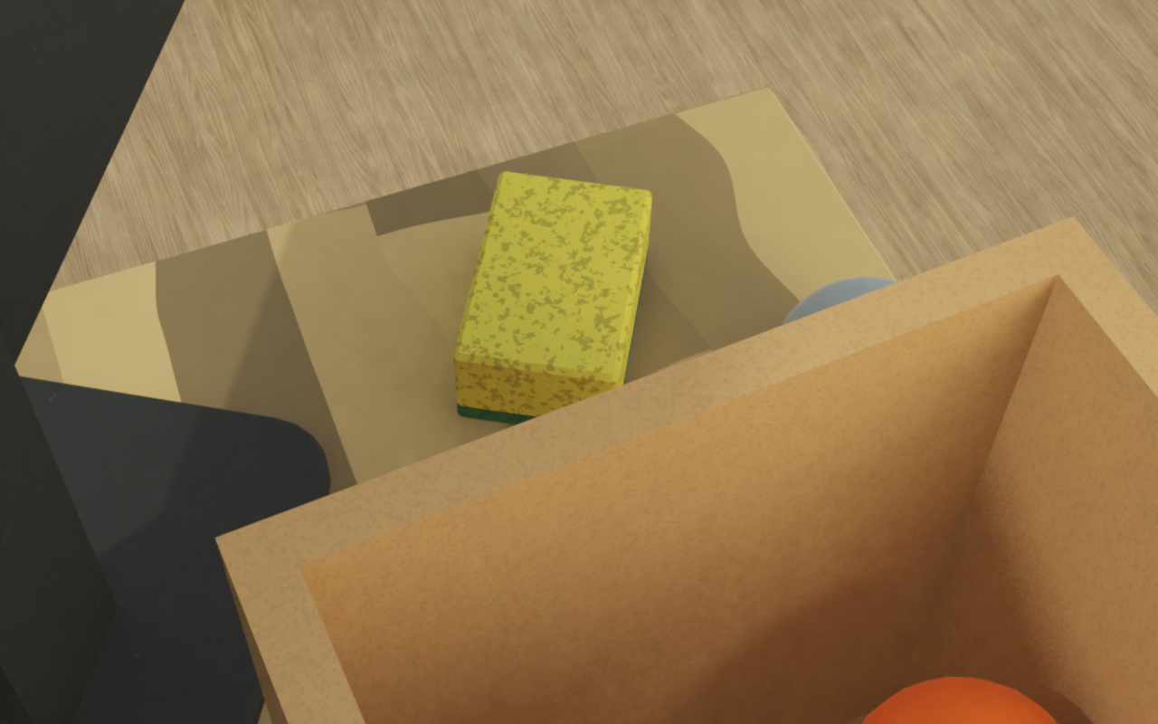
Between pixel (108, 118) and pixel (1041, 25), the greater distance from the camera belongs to pixel (1041, 25).
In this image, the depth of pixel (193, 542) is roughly 57.2 cm.
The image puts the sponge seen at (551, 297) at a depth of 60.1 cm.
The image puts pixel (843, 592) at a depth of 46.0 cm.
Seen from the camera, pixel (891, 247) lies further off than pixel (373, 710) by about 134.7 cm.
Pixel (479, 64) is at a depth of 188.1 cm.
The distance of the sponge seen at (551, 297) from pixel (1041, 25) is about 147.8 cm.
